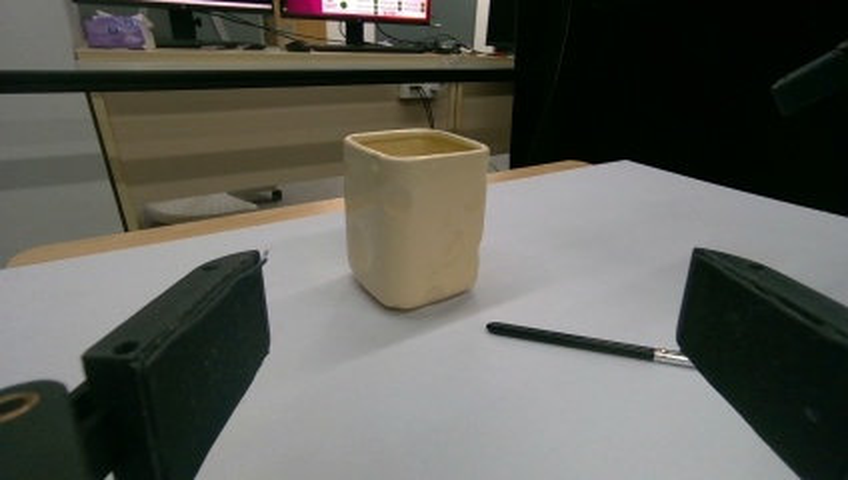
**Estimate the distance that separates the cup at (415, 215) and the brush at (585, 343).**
5.2 in

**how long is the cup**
5.3 in

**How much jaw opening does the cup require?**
3.7 in

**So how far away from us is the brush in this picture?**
10.6 in

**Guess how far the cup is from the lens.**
10.4 in

